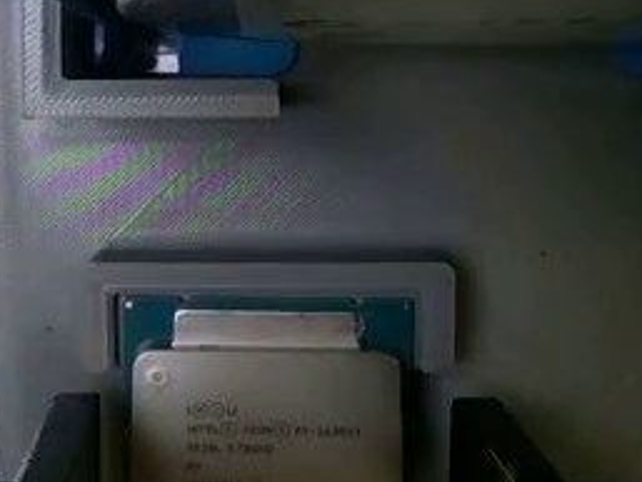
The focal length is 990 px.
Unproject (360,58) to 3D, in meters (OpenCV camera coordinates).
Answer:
(0.006, -0.029, 0.158)

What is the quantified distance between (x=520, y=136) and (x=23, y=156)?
8.0cm

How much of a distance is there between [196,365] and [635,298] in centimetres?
7.2

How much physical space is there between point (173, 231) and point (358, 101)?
0.119ft

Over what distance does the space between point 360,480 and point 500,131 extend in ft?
0.192

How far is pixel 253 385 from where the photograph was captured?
14.8cm

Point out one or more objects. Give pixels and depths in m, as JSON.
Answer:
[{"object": "grey holder", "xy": [228, 166], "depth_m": 0.157}, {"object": "cpu", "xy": [263, 468], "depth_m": 0.150}]

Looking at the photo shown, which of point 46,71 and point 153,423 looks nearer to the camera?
point 46,71

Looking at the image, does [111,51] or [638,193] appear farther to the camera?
[638,193]

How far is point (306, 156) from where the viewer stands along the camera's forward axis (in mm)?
158

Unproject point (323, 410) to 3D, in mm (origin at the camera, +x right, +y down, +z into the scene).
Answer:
(0, 25, 150)

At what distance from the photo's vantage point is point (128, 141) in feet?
0.510

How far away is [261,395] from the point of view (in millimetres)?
148

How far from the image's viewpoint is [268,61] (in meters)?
0.148

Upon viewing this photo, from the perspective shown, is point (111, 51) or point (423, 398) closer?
point (111, 51)

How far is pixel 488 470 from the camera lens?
132 mm

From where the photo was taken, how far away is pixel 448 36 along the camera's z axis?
0.141 meters

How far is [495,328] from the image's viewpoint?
6.52 inches
